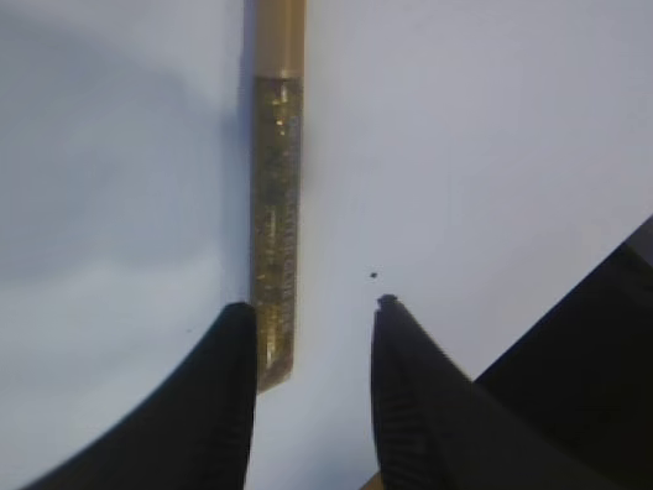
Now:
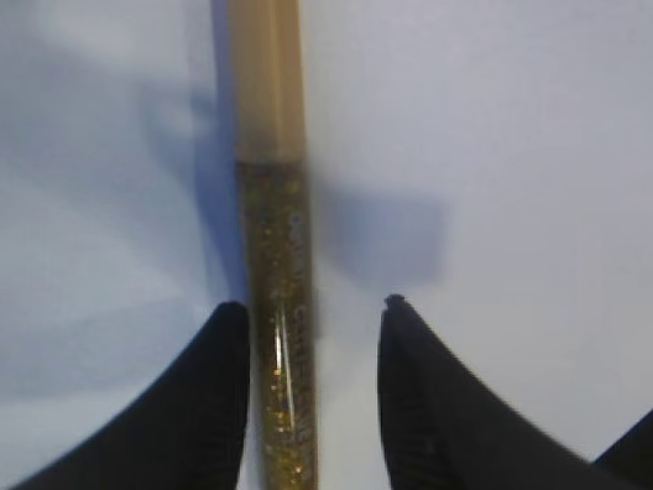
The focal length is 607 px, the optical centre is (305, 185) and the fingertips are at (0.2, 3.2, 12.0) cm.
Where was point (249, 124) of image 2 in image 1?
[266, 50]
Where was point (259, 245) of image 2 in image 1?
[266, 139]
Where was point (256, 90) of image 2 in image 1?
[273, 27]
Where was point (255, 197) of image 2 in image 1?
[267, 100]
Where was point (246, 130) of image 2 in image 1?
[263, 55]
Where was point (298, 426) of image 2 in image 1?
[283, 286]
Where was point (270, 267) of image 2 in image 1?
[272, 156]
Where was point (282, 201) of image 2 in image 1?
[285, 106]
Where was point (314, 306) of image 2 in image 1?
[300, 189]
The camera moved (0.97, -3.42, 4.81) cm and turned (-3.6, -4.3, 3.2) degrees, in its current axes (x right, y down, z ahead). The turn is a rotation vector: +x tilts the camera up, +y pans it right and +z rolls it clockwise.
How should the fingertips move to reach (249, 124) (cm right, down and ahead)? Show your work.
Match in image 1: (266, 50)
Lens distortion: small
Corrected for the turn = (266, 50) rotated by (3.6, 4.3, -3.2) degrees = (303, 11)
Disparity in y = 11 - 124 = -113 px
Pixels from centre = 11 - 185 = -174 px
Depth = (focal length * move down - pixels from centre * move ahead) / disparity = (607 * (-3.42) - (-174) * 4.81) / (-113) = (-2075.94 - (-836.94)) / (-113) = -1239 / (-113) = 11.0 cm
Right of the camera = (x - centre x) * depth / focal length = (249 - 305) * 11.0 / 607 = -1.0 cm
Down from the camera = (y - centre y) * depth / focal length = (124 - 185) * 11.0 / 607 = -1.1 cm
From the fingertips = (right, down, depth) - fingertips = (-1.0, -1.1, 11.0) - (0.2, 3.2, 12.0) = (-1.2, -4.3, -1.0) cm
Between the fingers? no
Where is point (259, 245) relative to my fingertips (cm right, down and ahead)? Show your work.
Match in image 1: (266, 139)
Lens distortion: small
Corrected for the turn = (266, 139) rotated by (3.6, 4.3, -3.2) degrees = (308, 102)
Disparity in y = 102 - 245 = -143 px
Pixels from centre = 102 - 185 = -83 px
Depth = (focal length * move down - pixels from centre * move ahead) / disparity = (607 * (-3.42) - (-83) * 4.81) / (-143) = (-2075.94 - (-399.23)) / (-143) = -1676.71 / (-143) = 11.7 cm
Right of the camera = (x - centre x) * depth / focal length = (259 - 305) * 11.7 / 607 = -0.9 cm
Down from the camera = (y - centre y) * depth / focal length = (245 - 185) * 11.7 / 607 = 1.2 cm
From the fingertips = (right, down, depth) - fingertips = (-0.9, 1.2, 11.7) - (0.2, 3.2, 12.0) = (-1.1, -2.0, -0.3) cm
Between the fingers? no
